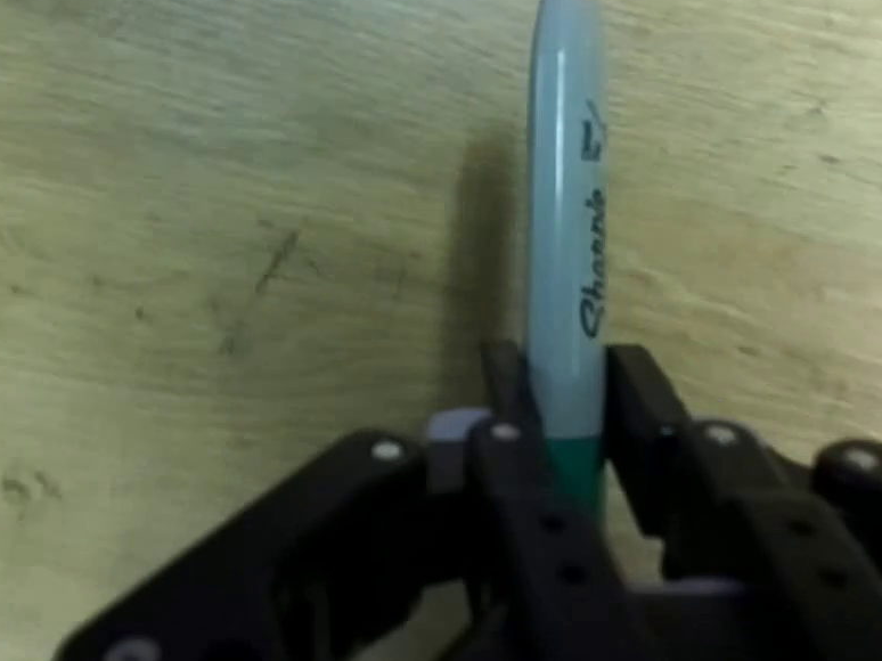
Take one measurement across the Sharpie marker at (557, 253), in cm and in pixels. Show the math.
Real span ≈ 1.5 cm
Edges: (524, 253), (604, 254)
Apparent span = √((604 - 524)² + (254 - 253)²) = 80 px
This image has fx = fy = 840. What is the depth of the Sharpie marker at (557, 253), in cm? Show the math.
Depth = focal length × real span / apparent span = 840 × 1.5 / 80 = 15.8 cm
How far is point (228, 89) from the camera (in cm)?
22.9
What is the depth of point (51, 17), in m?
0.22
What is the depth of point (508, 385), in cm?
14.6
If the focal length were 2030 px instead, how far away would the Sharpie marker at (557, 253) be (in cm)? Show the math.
Depth = focal length × real span / apparent span = 2030 × 1.5 / 80 = 38.1 cm
